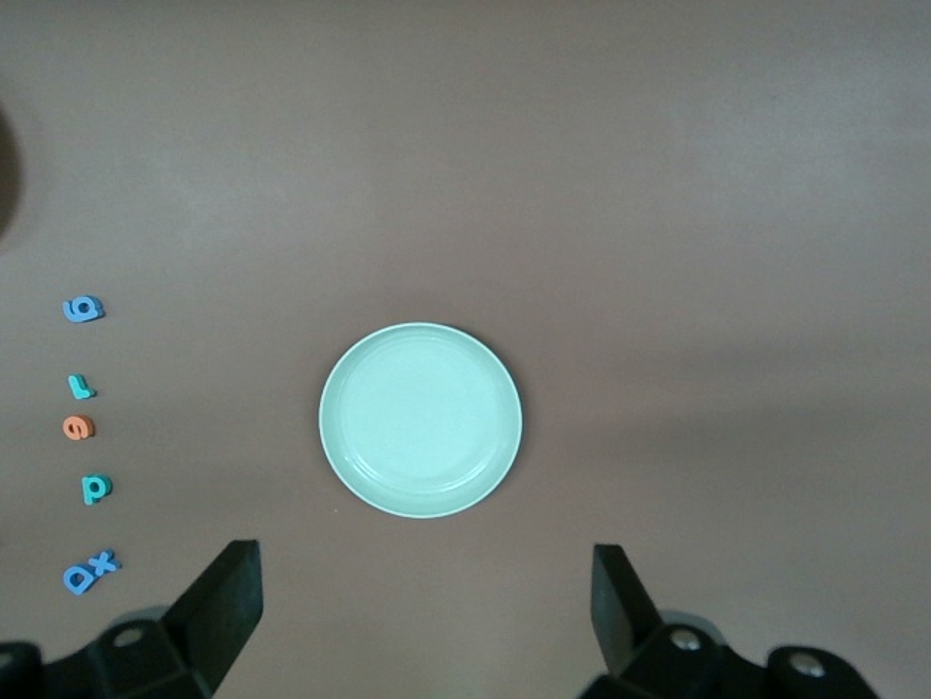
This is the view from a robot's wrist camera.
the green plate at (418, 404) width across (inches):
7.8
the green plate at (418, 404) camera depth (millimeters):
569
